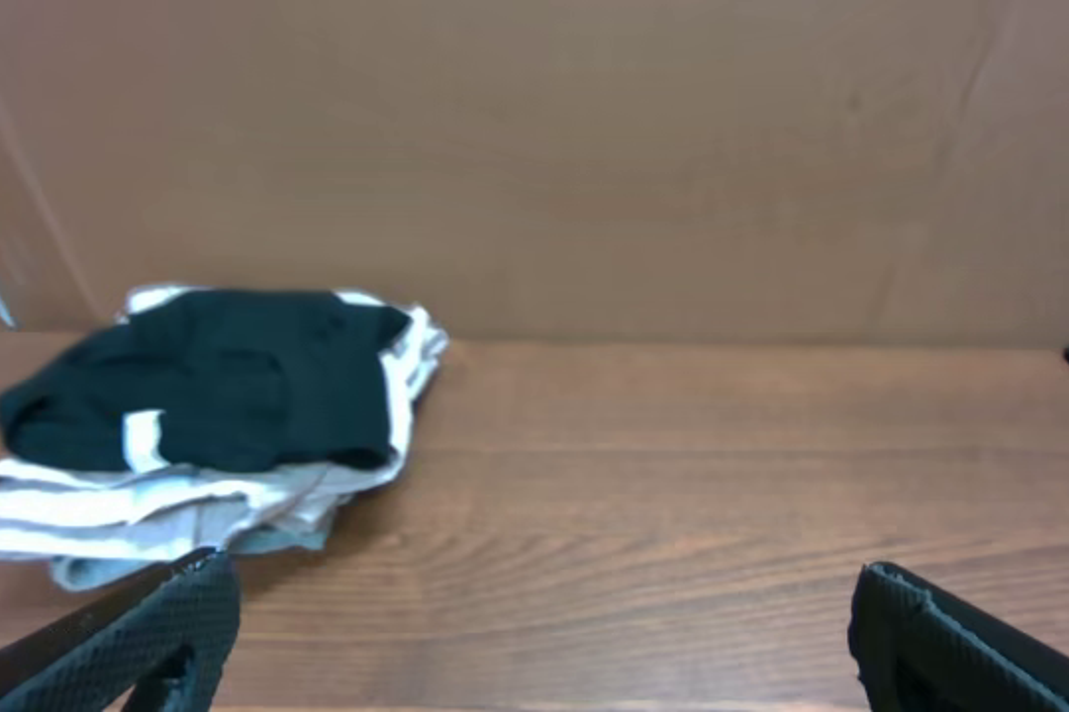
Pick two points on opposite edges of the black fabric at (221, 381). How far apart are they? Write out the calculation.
Physical size ≈ 21.8 cm
Opposite edges: (30, 379), (383, 383)
Size in pixels = √((383 - 30)² + (383 - 379)²) = 353 px
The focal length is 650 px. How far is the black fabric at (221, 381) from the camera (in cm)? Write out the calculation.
Distance from the camera = focal length · physical size / size in pixels = 650 · 21.8 / 353 = 40.1 cm
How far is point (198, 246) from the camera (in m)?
0.603
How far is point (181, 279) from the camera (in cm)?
62.4
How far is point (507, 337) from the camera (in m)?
0.670
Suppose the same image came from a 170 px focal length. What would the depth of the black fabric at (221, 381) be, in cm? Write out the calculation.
Distance from the camera = focal length · physical size / size in pixels = 170 · 21.8 / 353 = 10.5 cm
